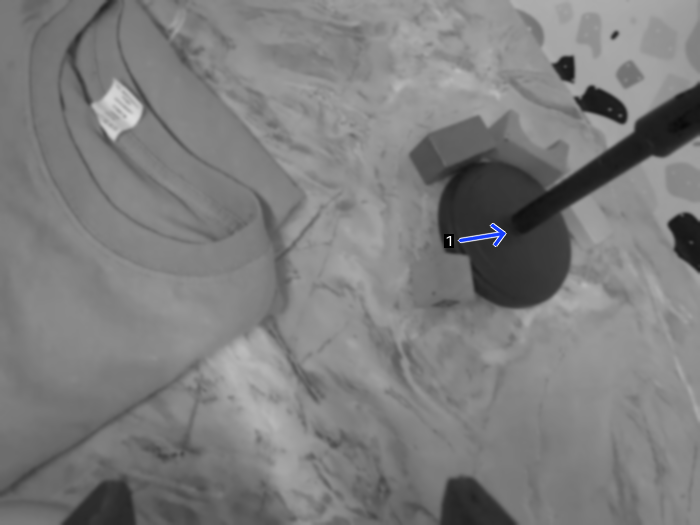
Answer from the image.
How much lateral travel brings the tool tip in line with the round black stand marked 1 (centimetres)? 15.6 cm to the right.
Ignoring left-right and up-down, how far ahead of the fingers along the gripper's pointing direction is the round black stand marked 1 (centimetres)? 25.2 cm.
